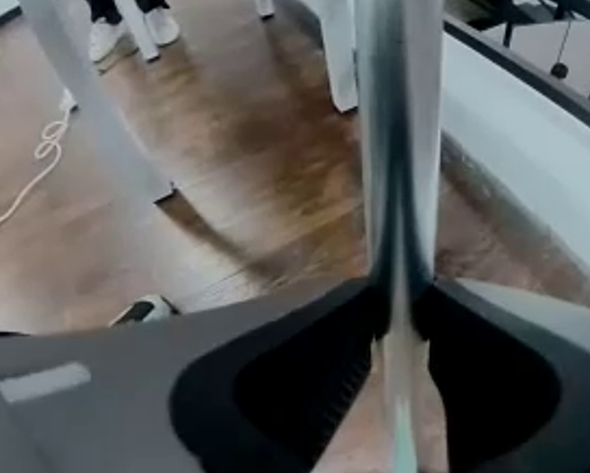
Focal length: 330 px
Is the separation between point (532, 231) and the camera under 30 inches? -> yes
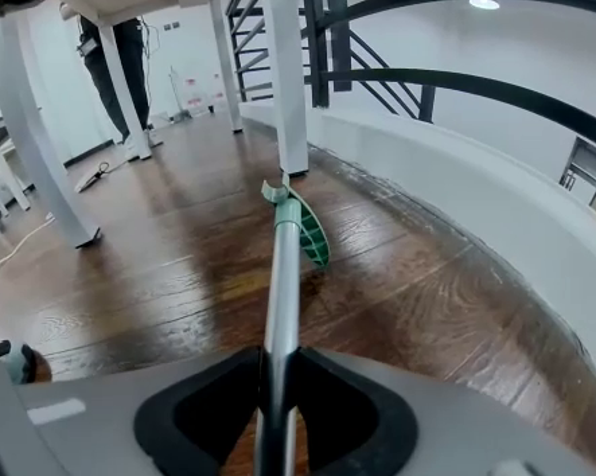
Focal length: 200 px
Is the separation between point (174, 77) and the camera under 200 inches? -> yes
